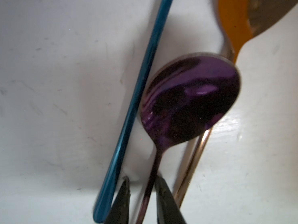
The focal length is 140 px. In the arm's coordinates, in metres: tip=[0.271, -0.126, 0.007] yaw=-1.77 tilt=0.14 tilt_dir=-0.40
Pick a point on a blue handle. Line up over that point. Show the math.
Blue handle: at (134, 107)
Going straight down, the gripper lands at: (143, 184)
Gap right in the picture ≈ -0.004 m
Gap up in the picture ≈ 0.054 m
Picture right, in the arm's axes = (cos(yaw), sin(yaw)) = (cos(-1.77), sin(-1.77)) = (-0.198, -0.980)
Picture up, in the arm's axes = (-sin(yaw), cos(yaw)) = (0.980, -0.198)
Move = gap right * picture right + gap up * picture up = -0.004 * (-0.198, -0.980) + 0.054 * (0.980, -0.198) = (0.054, -0.007) m
Target = tip + move = (0.271, -0.126) + (0.054, -0.007) = (0.325, -0.133) m
Length of the move = sqrt(0.054^2 + (-0.007)^2) = 0.054 m
Already lined up (within 0.02 m)? 0.054 >= 0.02, so no
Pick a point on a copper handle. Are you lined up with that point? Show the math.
Copper handle: at (192, 163)
Going straight down, the gripper lands at: (143, 184)
Gap right in the picture ≈ 0.033 m
Gap up in the picture ≈ 0.019 m
Picture right, in the arm's axes = (cos(yaw), sin(yaw)) = (cos(-1.77), sin(-1.77)) = (-0.198, -0.980)
Picture up, in the arm's axes = (-sin(yaw), cos(yaw)) = (0.980, -0.198)
Move = gap right * picture right + gap up * picture up = 0.033 * (-0.198, -0.980) + 0.019 * (0.980, -0.198) = (0.012, -0.036) m
Target = tip + move = (0.271, -0.126) + (0.012, -0.036) = (0.283, -0.162) m
Length of the move = sqrt(0.012^2 + (-0.036)^2) = 0.038 m
Lined up (within 0.02 m)? 0.038 >= 0.02, so no
